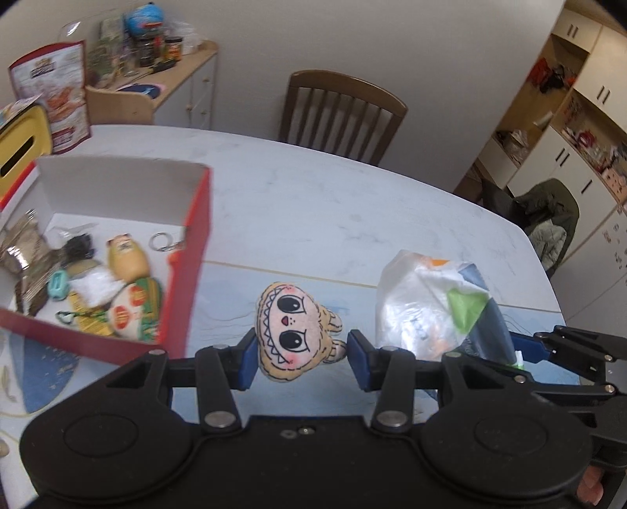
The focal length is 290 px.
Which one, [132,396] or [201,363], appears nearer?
[132,396]

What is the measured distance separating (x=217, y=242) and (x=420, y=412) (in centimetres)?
34.7

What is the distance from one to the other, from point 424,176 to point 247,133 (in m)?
0.898

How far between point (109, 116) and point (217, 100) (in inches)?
26.32

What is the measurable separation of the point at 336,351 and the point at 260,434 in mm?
98

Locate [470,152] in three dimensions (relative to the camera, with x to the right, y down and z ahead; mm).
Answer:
(809, -580, 1226)

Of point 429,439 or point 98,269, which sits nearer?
point 429,439

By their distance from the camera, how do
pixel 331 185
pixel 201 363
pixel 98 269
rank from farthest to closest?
pixel 331 185, pixel 98 269, pixel 201 363

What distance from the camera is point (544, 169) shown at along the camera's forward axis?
1.790 meters

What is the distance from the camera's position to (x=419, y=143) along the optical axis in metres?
1.215

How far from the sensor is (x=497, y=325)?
0.477ft

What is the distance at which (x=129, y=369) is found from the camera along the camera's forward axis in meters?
0.078

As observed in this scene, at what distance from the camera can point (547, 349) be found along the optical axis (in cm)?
14.7

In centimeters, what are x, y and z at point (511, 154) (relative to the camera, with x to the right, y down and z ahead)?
(197.3, -110.1, 218.3)

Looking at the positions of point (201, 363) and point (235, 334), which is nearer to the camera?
point (201, 363)

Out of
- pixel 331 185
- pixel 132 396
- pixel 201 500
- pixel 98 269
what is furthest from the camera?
pixel 331 185

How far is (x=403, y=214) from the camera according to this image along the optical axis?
1.731 ft

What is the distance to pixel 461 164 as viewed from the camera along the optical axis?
1294mm

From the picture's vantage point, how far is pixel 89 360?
0.248 m

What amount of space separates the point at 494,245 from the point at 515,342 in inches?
19.65

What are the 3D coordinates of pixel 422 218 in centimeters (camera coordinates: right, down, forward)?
(22.2, -9.6, 53.7)

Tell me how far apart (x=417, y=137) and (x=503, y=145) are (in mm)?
1914

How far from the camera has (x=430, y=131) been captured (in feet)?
3.789
